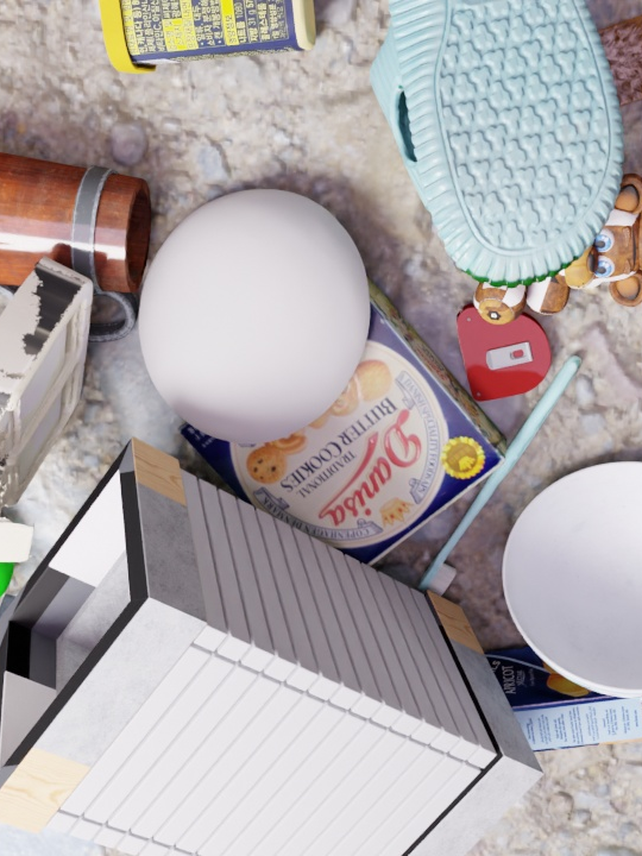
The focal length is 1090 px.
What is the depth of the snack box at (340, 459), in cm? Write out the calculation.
Endpoints: (242, 499), (433, 351)
Physical size: about 14.7 cm
Apparent size = sqrt((433 - 242)^2 + (499 - 351)^2) = 242 px
Depth = focal length * physical size / apparent size = 1090 * 14.7 / 242 = 66.2 cm
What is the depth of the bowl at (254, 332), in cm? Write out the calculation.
Endpoints: (252, 188), (252, 446)
Physical size: about 14.6 cm
Apparent size = 446 - 188 = 258 px
Depth = focal length * physical size / apparent size = 1090 * 14.6 / 258 = 61.7 cm
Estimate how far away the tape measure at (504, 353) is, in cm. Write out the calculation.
Endpoints: (476, 309), (476, 401)
Physical size: about 5.5 cm
Apparent size = 401 - 309 = 92 px
Depth = focal length * physical size / apparent size = 1090 * 5.5 / 92 = 65.2 cm
